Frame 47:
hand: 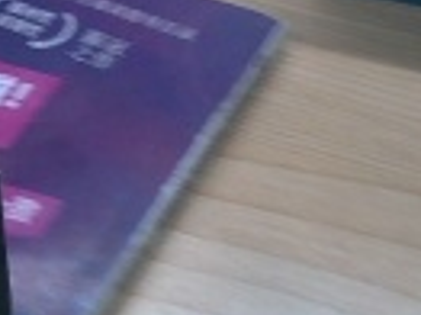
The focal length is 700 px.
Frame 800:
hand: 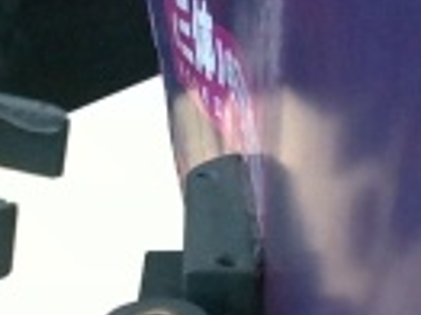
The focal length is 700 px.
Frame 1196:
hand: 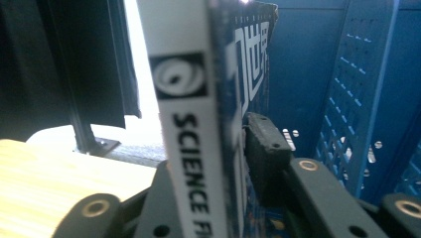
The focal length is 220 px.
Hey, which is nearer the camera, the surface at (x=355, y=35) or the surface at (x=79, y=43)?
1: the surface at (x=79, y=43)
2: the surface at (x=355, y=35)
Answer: 2
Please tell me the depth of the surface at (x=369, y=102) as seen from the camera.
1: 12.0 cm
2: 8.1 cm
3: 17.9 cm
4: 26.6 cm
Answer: 1
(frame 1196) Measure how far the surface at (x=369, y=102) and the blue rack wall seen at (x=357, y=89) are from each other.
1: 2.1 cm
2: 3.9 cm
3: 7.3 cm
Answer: 1
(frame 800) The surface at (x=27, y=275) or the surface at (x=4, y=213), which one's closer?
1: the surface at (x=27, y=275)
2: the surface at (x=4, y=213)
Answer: 2
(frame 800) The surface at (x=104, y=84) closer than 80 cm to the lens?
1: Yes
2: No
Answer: 2
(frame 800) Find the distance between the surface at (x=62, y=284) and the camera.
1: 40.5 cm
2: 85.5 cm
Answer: 1
